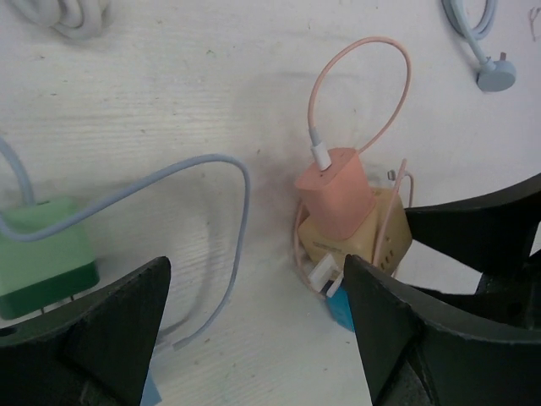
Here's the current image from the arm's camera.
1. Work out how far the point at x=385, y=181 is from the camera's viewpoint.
0.308 m
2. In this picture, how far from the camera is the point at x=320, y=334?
0.280 m
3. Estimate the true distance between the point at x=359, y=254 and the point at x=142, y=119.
0.155 m
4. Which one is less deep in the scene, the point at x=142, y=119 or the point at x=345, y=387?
the point at x=142, y=119
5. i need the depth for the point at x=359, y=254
0.211 m
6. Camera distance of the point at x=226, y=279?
0.226 m
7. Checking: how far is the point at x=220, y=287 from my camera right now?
0.224 m
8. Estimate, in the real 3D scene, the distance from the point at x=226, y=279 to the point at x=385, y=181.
0.175 m
